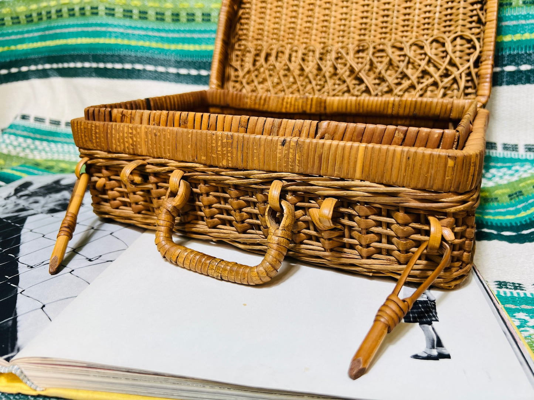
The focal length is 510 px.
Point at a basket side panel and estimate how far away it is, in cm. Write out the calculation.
Position in the image: (245, 204)
Endpoints: (90, 183), (472, 241)
Size in pixels = √((472 - 90)² + (241 - 183)²) = 386 px
Physical size ≈ 23.0 cm
Distance = focal length × physical size / size in pixels = 510 × 23.0 / 386 = 30.4 cm
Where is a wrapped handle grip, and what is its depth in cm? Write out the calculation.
Position in the image: (220, 264)
Endpoints: (156, 231), (284, 255)
Size in pixels = √((284 - 156)² + (255 - 231)²) = 130 px
Physical size ≈ 7.8 cm
Distance = focal length × physical size / size in pixels = 510 × 7.8 / 130 = 30.6 cm
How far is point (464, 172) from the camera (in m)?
0.261
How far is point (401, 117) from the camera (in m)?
0.406
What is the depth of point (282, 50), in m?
0.476
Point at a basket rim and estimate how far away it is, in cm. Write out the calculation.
Position in the image: (337, 167)
Endpoints: (74, 135), (481, 167)
Size in pixels = √((481 - 74)² + (167 - 135)²) = 408 px
Physical size ≈ 23.0 cm
Distance = focal length × physical size / size in pixels = 510 × 23.0 / 408 = 28.8 cm
